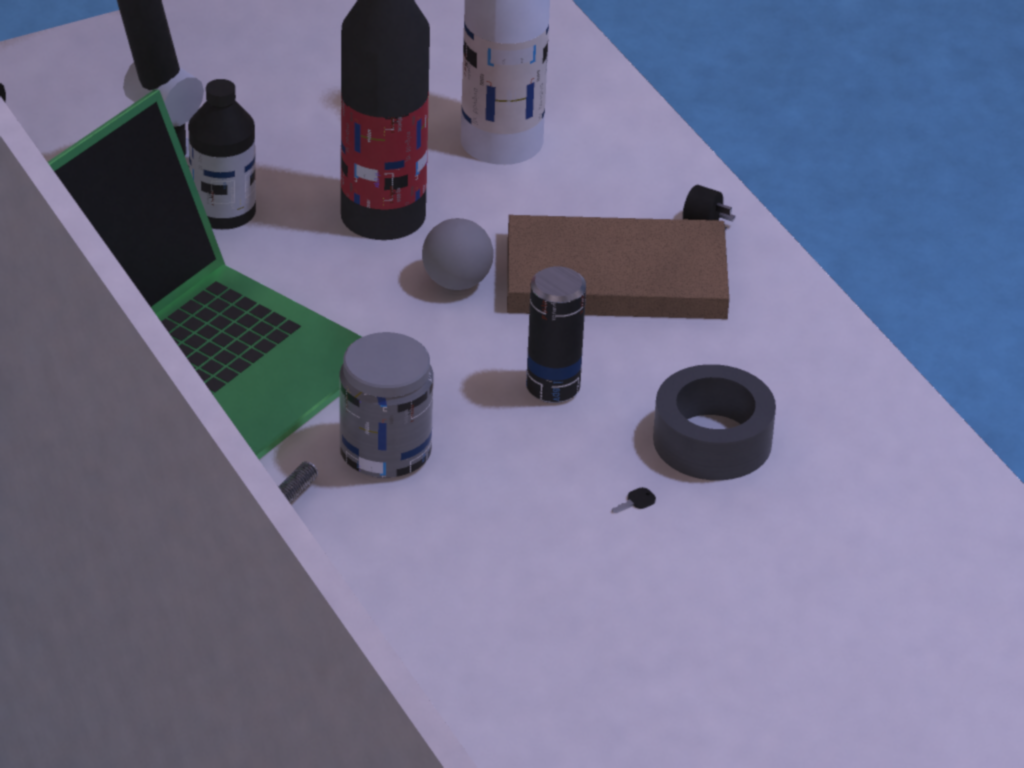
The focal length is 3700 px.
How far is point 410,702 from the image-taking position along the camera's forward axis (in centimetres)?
248.6

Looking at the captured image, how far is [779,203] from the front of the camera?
198.18 inches

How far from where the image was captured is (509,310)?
3.695 metres

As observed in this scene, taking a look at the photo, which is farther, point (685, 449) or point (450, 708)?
point (685, 449)

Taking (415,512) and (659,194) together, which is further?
(659,194)

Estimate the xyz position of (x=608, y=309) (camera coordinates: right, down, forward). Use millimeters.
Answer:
(96, -74, 3694)

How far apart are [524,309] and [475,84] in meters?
0.278

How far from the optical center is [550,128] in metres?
3.938

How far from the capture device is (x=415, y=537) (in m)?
3.444

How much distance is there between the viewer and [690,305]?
369.0 cm

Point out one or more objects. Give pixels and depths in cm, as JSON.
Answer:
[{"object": "box", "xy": [624, 264], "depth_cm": 372.0}, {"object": "ball", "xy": [457, 254], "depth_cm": 367.5}]

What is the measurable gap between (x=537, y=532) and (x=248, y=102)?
733 millimetres

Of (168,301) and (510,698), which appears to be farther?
(168,301)

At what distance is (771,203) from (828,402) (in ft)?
4.750

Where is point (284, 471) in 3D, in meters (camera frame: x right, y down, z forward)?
(-0.216, 0.083, 3.508)

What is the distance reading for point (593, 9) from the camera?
5372mm

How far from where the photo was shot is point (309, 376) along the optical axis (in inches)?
141.57

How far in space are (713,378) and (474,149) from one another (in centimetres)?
46.8
